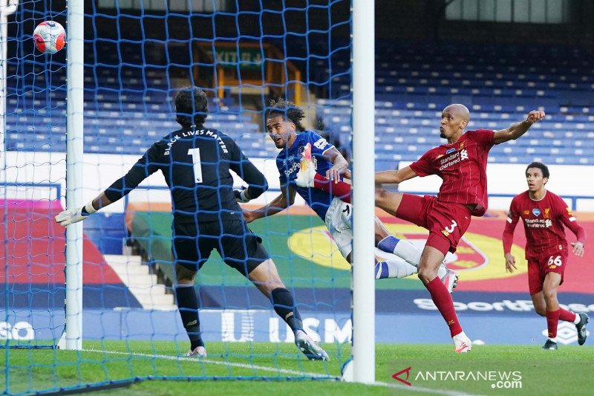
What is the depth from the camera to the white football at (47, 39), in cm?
1452.3
